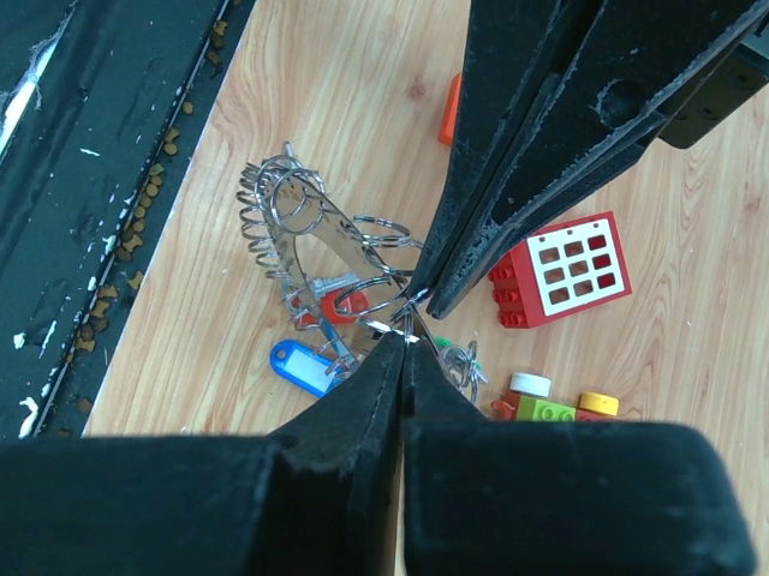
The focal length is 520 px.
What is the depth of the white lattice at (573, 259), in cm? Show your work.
Physical size ≈ 5.3 cm
Endpoints: (566, 229), (585, 302)
Size in the image = √((585 − 566)² + (302 − 229)²) = 75 px
Distance = focal length × physical size / size in the image = 520 × 5.3 / 75 = 36.7 cm
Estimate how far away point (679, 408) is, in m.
0.439
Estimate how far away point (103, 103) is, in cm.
28.3
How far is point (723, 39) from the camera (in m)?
0.076
